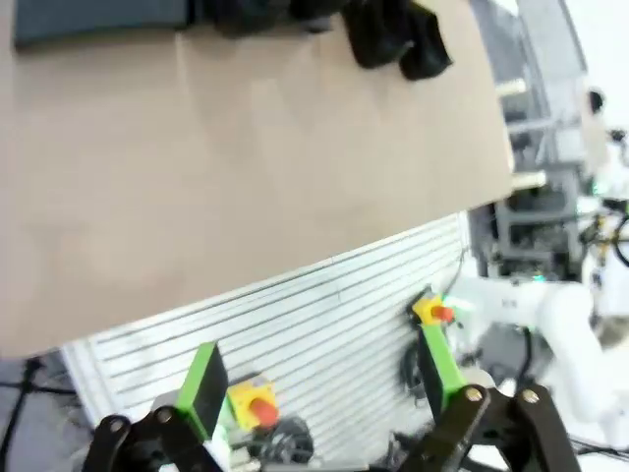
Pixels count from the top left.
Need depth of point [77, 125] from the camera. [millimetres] Somewhere near 335 millimetres.
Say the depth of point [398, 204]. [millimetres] The depth is 643 millimetres.
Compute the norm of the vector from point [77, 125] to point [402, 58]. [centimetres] roughly 58.6 centimetres
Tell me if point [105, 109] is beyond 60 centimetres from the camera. No.
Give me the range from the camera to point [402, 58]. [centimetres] 63.4 centimetres or so.
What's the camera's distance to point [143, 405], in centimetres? 50.4 centimetres.
